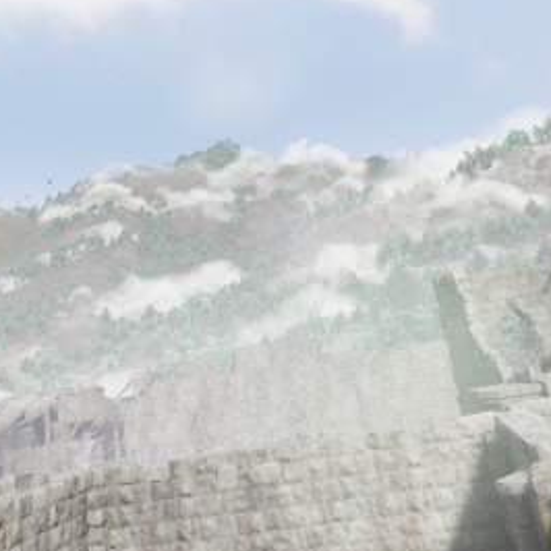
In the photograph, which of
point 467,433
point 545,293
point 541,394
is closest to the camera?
point 467,433

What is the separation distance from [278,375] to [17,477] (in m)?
39.3

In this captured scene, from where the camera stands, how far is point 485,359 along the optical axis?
970 inches

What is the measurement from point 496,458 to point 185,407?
4507 centimetres

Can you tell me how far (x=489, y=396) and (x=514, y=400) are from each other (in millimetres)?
735

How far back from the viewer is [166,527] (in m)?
15.7

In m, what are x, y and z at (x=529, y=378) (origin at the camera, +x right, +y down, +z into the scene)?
(8.09, 3.06, 22.14)

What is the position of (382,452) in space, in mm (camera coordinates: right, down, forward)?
(2247, 3567, 14931)

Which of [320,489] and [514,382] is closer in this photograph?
[320,489]

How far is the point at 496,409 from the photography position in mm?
22063

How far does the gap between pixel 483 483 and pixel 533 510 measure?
488cm

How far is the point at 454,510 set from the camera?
47.8 feet

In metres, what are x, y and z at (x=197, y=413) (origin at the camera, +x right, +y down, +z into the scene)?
(-6.31, 10.60, 56.83)

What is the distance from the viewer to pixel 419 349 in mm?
51963

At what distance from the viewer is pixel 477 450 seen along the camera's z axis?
14.6 m

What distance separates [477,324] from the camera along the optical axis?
83.2 ft

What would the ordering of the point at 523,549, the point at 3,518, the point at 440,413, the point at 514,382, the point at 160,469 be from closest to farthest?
1. the point at 523,549
2. the point at 3,518
3. the point at 160,469
4. the point at 514,382
5. the point at 440,413

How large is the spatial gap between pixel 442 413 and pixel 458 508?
3797 cm

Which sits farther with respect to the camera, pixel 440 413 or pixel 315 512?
pixel 440 413

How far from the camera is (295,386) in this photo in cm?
5473

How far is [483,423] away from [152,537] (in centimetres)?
753

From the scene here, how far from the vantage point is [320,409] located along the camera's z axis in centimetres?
5403

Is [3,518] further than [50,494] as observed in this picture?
No
